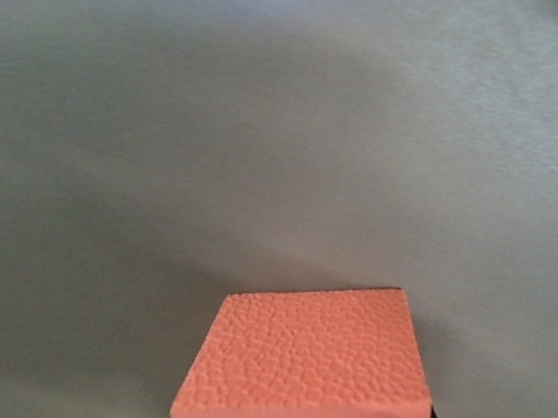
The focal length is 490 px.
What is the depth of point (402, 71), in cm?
14.5
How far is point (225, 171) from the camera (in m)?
0.153
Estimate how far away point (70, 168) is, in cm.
15.3
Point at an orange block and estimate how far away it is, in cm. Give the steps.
Location: (299, 414)
Edge pixels: (173, 406), (431, 406)
Size in pixels = 431 - 173 = 258 px
True size: about 5.7 cm
Distance = focal length * true size / size in pixels = 490 * 5.7 / 258 = 10.8 cm
